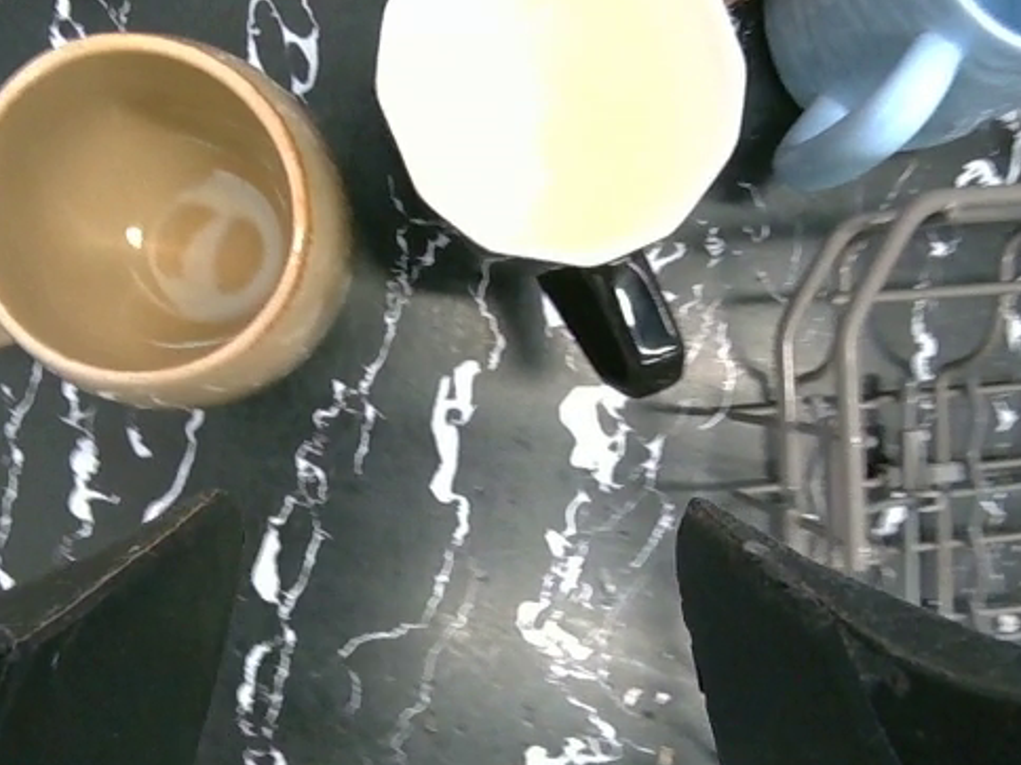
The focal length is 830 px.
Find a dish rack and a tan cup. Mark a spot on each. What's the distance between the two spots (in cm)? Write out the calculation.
Dish rack: at (971, 477), depth ~ 31.8 cm
Tan cup: at (155, 220), depth ~ 27.6 cm
Difference in the image plane ~ 31.3 cm
Depth difference = 31.8 - 27.6 = 4.2 cm
Straight-line distance = sqrt(difference in the image plane**2 + depth difference**2) = sqrt(31.3**2 + 4.2**2) = 31.6 cm
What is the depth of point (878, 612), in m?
0.091
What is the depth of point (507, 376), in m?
0.301
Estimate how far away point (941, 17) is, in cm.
22.4
